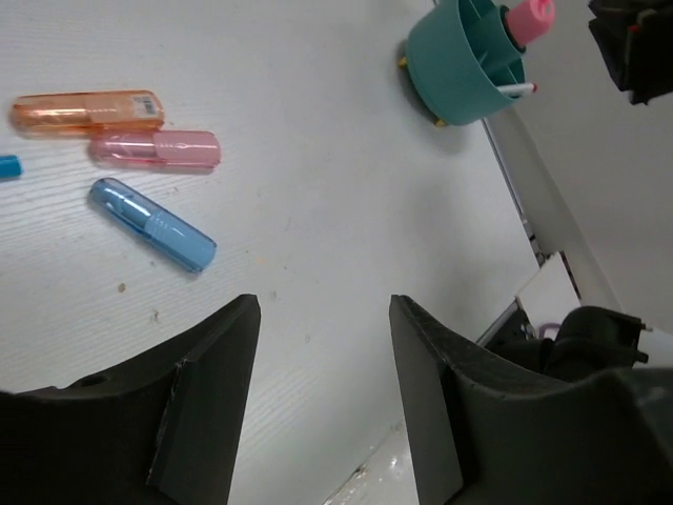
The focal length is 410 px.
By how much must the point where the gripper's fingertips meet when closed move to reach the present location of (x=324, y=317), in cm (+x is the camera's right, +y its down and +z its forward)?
(-0.7, 3.4, 20.1)

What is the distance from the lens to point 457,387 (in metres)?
0.069

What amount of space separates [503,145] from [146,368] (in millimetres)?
734

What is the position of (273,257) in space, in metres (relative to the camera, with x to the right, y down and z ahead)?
(-0.053, -0.001, 0.332)

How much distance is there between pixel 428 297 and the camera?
448 mm

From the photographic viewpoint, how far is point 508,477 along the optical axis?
0.057 metres

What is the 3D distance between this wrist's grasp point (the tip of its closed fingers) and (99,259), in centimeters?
17.4

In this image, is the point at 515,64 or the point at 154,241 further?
the point at 515,64

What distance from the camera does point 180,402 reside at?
0.080 m

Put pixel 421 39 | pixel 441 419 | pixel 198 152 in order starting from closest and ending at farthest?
pixel 441 419
pixel 198 152
pixel 421 39

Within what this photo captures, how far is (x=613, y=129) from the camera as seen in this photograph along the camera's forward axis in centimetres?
60.9

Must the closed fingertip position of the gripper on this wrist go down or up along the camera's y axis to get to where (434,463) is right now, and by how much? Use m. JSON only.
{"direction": "down", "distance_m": 0.027}

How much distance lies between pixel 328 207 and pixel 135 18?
0.209 meters

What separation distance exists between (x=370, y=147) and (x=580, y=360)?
300mm

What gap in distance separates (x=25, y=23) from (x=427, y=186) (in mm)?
390

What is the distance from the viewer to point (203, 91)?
1.063 ft

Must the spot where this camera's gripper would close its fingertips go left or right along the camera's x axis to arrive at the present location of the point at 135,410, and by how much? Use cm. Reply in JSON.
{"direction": "left", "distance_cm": 2.6}

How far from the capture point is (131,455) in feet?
0.205

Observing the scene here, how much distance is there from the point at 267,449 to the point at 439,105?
42.1 centimetres

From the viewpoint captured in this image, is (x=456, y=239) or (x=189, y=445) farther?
(x=456, y=239)

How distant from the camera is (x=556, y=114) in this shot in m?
0.646

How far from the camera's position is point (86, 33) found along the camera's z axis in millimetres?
275

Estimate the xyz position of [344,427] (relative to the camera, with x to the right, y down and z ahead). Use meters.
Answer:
(0.004, 0.139, 0.338)

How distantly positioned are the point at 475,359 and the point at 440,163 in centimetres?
47.4

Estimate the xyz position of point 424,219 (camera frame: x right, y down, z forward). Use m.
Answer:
(0.098, -0.045, 0.476)

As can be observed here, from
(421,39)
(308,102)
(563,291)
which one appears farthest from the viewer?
(563,291)

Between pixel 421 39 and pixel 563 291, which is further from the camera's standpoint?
pixel 563 291
